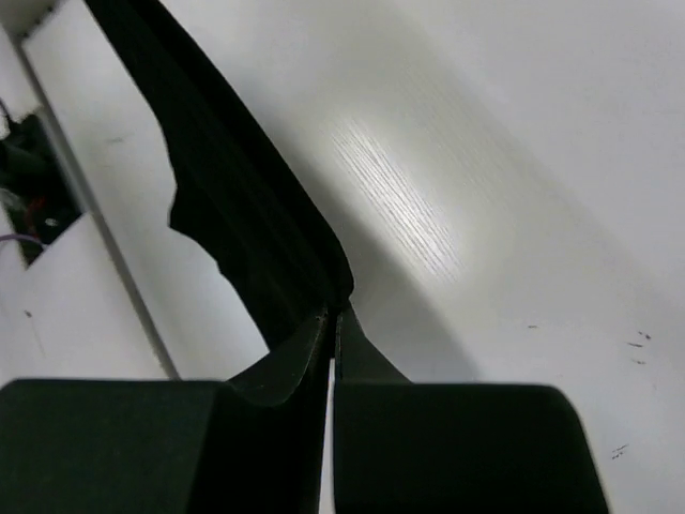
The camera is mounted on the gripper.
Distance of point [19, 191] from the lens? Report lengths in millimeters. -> I'd estimate 555 millimeters.
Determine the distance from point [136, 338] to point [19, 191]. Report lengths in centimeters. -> About 27.3 centimeters.
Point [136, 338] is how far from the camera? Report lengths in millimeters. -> Roughly 490 millimeters from the viewpoint.
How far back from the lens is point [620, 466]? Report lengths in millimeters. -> About 338 millimeters from the camera.
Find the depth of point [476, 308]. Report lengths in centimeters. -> 38.8 centimeters.
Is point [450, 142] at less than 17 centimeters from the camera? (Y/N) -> N
